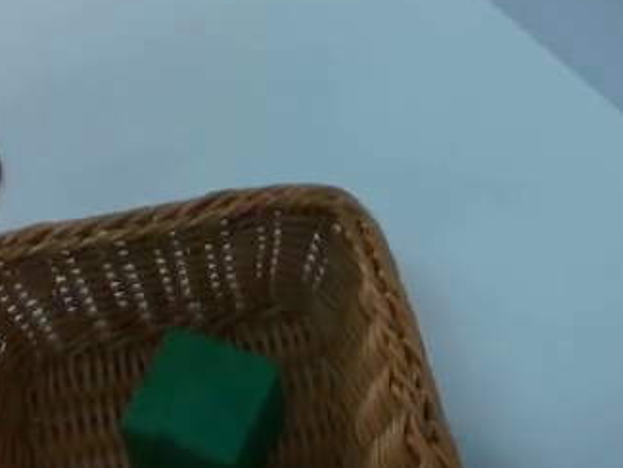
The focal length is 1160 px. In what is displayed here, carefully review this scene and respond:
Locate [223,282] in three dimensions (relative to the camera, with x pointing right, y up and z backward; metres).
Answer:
(-0.039, -0.022, -0.521)

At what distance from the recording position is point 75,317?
51.3 centimetres

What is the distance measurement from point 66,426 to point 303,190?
5.69 inches

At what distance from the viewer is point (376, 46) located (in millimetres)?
641

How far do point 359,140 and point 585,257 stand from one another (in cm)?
12.8

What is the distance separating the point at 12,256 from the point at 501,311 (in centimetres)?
22.3

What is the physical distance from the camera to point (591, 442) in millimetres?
508

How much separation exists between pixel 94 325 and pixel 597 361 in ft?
0.746

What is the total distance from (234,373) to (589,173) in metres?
0.233

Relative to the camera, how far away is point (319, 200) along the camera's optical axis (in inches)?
19.79

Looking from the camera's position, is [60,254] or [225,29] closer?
[60,254]

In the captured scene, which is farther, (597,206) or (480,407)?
(597,206)

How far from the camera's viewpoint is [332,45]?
642 millimetres

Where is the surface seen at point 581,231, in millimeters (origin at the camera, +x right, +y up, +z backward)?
(131, 1, -573)

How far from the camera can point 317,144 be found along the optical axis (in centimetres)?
60.2

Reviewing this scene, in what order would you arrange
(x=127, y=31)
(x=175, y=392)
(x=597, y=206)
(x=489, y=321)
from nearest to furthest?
(x=175, y=392) → (x=489, y=321) → (x=597, y=206) → (x=127, y=31)

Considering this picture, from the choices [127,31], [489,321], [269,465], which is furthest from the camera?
[127,31]

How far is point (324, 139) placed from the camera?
1.982 ft

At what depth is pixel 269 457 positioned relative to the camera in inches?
19.31

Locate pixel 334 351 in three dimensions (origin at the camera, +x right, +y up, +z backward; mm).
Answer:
(10, -52, -514)

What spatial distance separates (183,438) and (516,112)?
0.897 ft

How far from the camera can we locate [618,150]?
0.602 meters

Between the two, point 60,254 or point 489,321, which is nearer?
point 60,254
